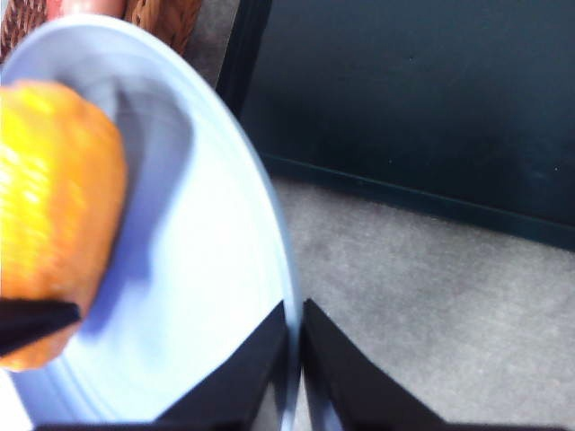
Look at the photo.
Between the corn seen at (49,206) and the spot at (538,157), the lens is nearest to the corn seen at (49,206).
Seen from the camera, the spot at (550,101) lies further off than the spot at (103,150) by about 2in.
Seen from the camera, the spot at (45,290) lies at a depth of 6in.
The spot at (96,392) is at a depth of 7in.
The scene depth at the spot at (69,159) is 5in.
The spot at (27,118) sits 5in from the camera.
Between the spot at (69,159) and the spot at (550,101), the distance is 8in.
